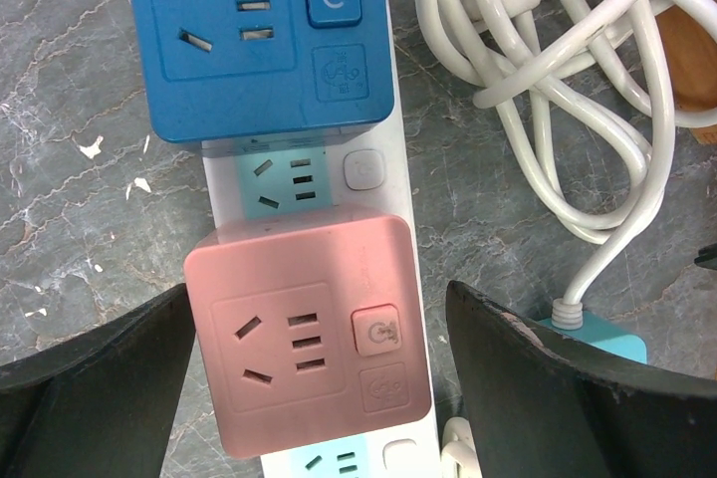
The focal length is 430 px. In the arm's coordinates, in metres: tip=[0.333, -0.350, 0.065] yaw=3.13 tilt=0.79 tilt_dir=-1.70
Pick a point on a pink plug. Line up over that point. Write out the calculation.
Pink plug: at (302, 284)
Where the gripper would land: (319, 294)
Gap right in the image ≈ -0.009 m
Gap up in the image ≈ 0.011 m
Image right, in the arm's axes = (cos(yaw), sin(yaw)) = (cos(3.13), sin(3.13)) = (-1.000, 0.012)
Image up, in the arm's axes = (-sin(yaw), cos(yaw)) = (-0.012, -1.000)
Move = gap right * image right + gap up * image up = -0.009 * (-1.000, 0.012) + 0.011 * (-0.012, -1.000) = (0.009, -0.011) m
Goal = tip + move = (0.333, -0.350) + (0.009, -0.011) = (0.342, -0.361) m
Length of the move = sqrt(0.009^2 + (-0.011)^2) = 0.014 m
Lined up already (within 0.02 m)? 0.014 < 0.02, so yes
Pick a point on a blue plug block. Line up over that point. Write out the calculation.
Blue plug block: at (601, 334)
Where the gripper would land: (319, 294)
Gap right in the image ≈ 0.131 m
Gap up in the image ≈ -0.029 m
Image right, in the arm's axes = (cos(yaw), sin(yaw)) = (cos(3.13), sin(3.13)) = (-1.000, 0.012)
Image up, in the arm's axes = (-sin(yaw), cos(yaw)) = (-0.012, -1.000)
Move = gap right * image right + gap up * image up = 0.131 * (-1.000, 0.012) + (-0.029) * (-0.012, -1.000) = (-0.131, 0.031) m
Goal = tip + move = (0.333, -0.350) + (-0.131, 0.031) = (0.202, -0.319) m
Length of the move = sqrt((-0.131)^2 + 0.031^2) = 0.135 m
Lined up already (within 0.02 m)? 0.135 >= 0.02, so no
